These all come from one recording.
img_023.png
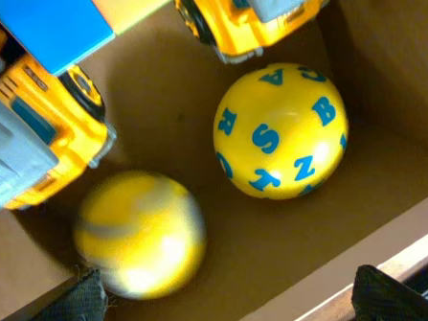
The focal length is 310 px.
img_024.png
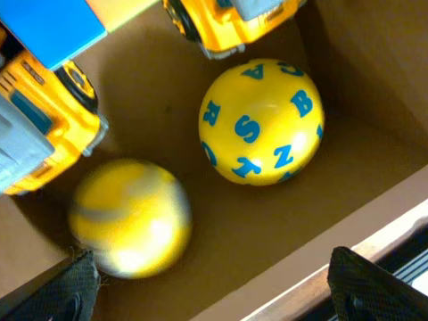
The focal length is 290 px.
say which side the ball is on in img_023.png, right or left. left
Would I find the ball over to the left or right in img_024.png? left
